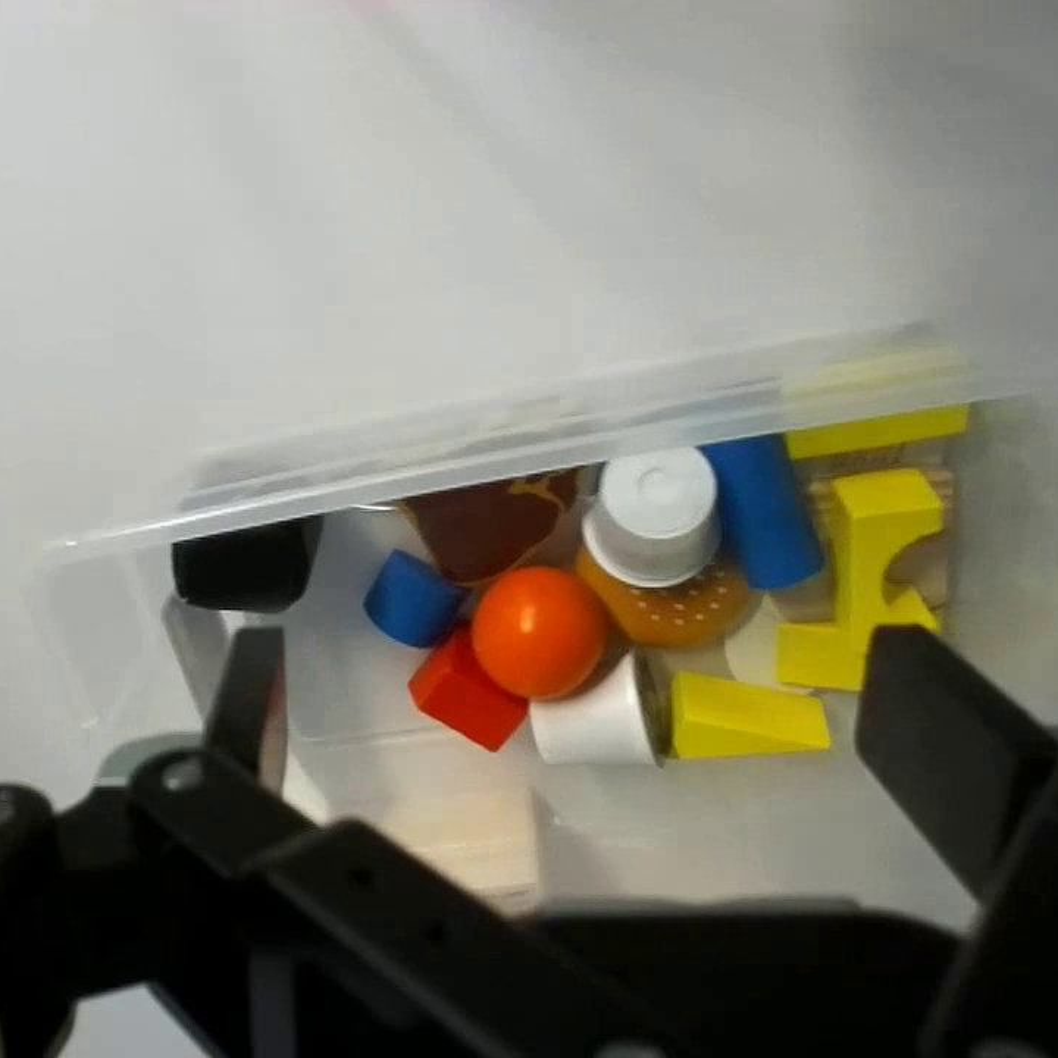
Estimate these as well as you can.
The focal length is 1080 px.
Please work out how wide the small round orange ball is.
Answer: 0.052 m
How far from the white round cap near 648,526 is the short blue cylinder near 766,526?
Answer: 0.050 m
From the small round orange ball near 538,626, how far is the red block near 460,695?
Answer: 0.046 m
